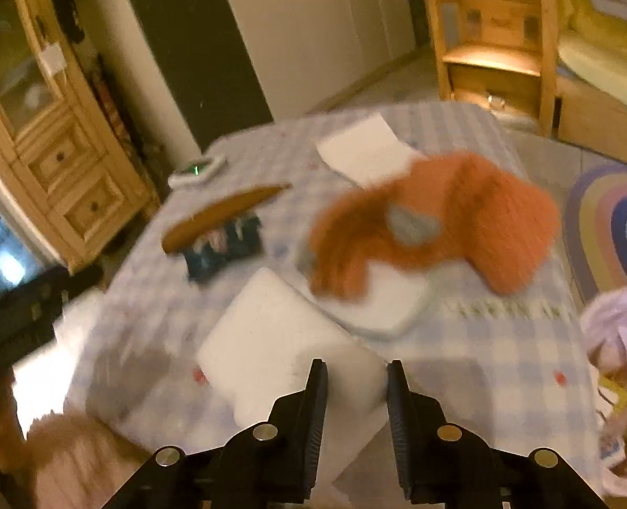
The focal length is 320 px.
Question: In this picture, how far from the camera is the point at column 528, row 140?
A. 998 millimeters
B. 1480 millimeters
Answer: A. 998 millimeters

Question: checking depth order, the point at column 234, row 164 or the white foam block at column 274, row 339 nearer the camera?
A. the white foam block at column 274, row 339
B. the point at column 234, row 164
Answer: A. the white foam block at column 274, row 339

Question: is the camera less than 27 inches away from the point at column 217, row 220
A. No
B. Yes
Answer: B. Yes

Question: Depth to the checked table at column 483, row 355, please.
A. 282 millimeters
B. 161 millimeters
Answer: B. 161 millimeters

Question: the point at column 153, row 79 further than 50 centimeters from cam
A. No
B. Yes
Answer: B. Yes

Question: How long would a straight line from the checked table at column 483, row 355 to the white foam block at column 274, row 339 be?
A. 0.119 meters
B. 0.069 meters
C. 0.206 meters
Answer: A. 0.119 meters

